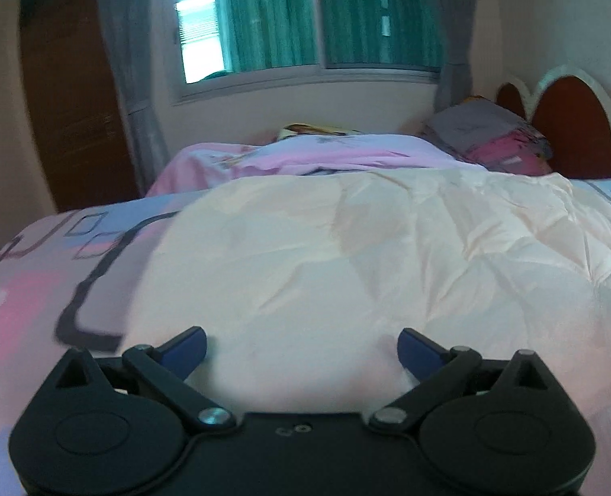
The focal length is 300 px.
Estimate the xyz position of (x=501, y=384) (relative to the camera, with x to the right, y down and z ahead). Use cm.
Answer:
(5.6, 3.8, 6.6)

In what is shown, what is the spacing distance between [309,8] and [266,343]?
6.051ft

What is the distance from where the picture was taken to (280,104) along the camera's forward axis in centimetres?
155.3

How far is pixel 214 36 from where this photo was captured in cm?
137.7

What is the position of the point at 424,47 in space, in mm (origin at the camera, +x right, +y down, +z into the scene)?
(726, -1241, 1441)

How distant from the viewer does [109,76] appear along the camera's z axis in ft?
4.142

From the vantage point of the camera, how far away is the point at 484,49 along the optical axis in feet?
4.429

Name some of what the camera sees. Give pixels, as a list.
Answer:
- large pale cream garment (350, 260)
- red scalloped headboard (568, 119)

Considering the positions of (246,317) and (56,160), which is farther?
(56,160)

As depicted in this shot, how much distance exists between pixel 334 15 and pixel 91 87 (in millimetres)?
1496

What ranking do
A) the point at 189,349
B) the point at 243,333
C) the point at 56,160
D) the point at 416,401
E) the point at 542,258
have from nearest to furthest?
the point at 416,401, the point at 189,349, the point at 243,333, the point at 542,258, the point at 56,160

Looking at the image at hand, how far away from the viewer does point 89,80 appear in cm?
124.6

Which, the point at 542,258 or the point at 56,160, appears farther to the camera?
the point at 56,160

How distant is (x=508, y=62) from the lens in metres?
1.316

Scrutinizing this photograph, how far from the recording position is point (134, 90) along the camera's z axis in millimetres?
1279

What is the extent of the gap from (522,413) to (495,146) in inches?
54.48

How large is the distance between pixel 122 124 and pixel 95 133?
0.215m

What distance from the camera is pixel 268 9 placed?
1314mm
